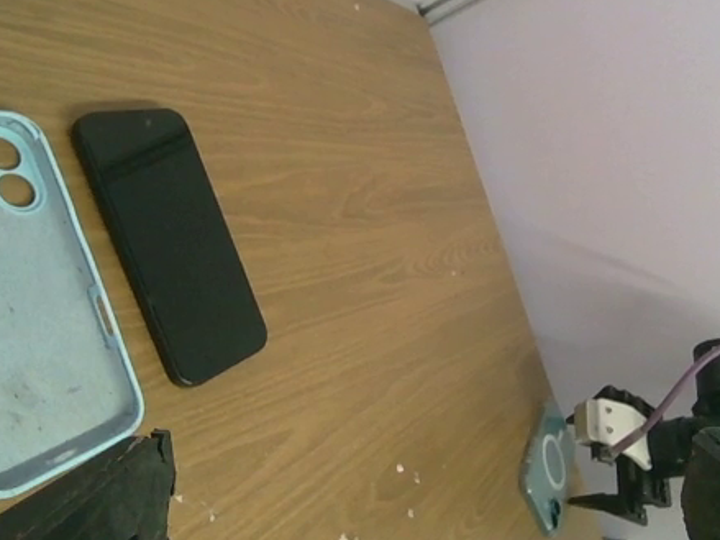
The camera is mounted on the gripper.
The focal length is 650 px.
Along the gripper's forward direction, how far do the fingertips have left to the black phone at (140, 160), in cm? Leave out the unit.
24.9
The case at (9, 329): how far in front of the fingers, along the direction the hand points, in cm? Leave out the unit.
14.6
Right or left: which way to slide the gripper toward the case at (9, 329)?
left
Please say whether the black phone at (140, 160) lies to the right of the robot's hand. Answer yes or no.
no
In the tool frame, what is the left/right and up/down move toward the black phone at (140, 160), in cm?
left 14.7 / down 3.4
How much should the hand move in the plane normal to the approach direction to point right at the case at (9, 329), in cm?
left 16.7 / down 7.1
